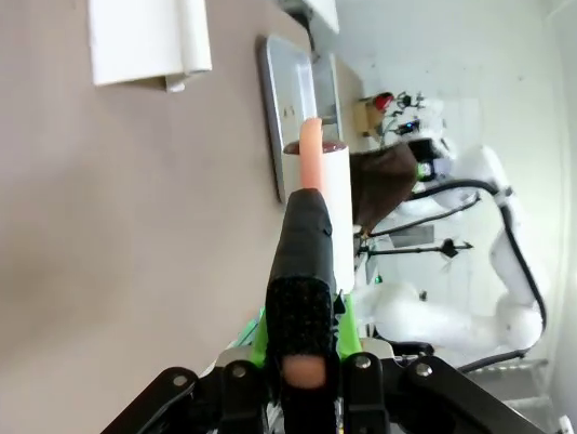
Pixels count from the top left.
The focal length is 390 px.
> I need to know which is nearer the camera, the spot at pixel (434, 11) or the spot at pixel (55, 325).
Pretty sure it's the spot at pixel (55, 325).
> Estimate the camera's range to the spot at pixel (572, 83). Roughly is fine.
Somewhere near 2.7 metres.
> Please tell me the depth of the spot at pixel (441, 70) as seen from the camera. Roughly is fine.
3.5 metres, roughly.
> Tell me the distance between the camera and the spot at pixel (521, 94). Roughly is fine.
That's 3.2 metres.
